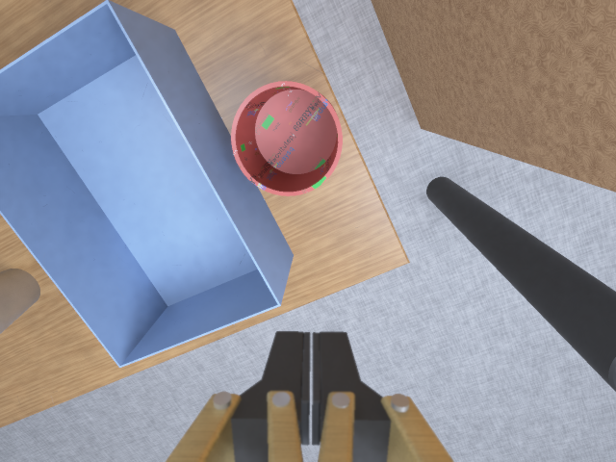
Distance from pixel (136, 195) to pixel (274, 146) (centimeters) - 15.9 cm
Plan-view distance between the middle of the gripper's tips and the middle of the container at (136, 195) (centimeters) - 16.2 cm
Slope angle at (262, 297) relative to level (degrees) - 90 degrees
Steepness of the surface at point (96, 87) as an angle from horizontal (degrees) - 0 degrees
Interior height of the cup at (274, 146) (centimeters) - 7.3 cm
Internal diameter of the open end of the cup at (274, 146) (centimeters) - 7.9 cm
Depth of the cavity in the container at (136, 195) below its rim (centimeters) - 10.1 cm
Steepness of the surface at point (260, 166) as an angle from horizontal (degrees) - 90 degrees
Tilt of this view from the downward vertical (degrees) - 20 degrees
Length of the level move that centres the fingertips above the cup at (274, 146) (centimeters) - 6.1 cm
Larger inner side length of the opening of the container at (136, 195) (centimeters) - 24.0 cm
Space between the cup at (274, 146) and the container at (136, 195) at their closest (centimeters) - 1.7 cm
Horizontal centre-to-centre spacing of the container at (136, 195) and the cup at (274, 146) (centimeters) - 14.4 cm
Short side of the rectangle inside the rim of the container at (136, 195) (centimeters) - 16.5 cm
